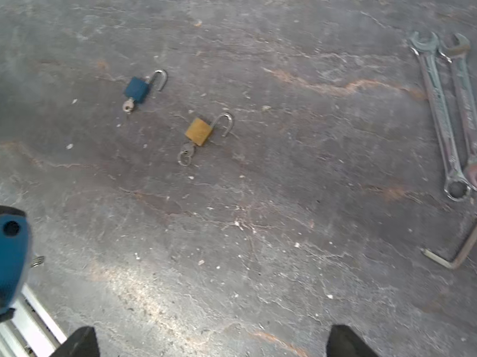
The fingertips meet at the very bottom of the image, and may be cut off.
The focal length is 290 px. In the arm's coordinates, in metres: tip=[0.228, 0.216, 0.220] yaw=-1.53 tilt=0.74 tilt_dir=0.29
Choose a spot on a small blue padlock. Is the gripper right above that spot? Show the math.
Small blue padlock: at (138, 88)
Spot straight below the gripper: (254, 289)
Offset right in the image ≈ -0.135 m
Offset up in the image ≈ 0.221 m
Image right, in the arm's axes = (cos(yaw), sin(yaw)) = (cos(-1.53), sin(-1.53)) = (0.041, -0.999)
Image up, in the arm's axes = (-sin(yaw), cos(yaw)) = (0.999, 0.041)
Move = offset right × image right + offset up × image up = -0.135 × (0.041, -0.999) + 0.221 × (0.999, 0.041) = (0.215, 0.144) m
Target = tip + move = (0.228, 0.216) + (0.215, 0.144) = (0.443, 0.360) m
Distance to move = √(0.215² + 0.144²) = 0.259 m
Lined up (within 0.02 m)? 0.259 ≥ 0.02, so no
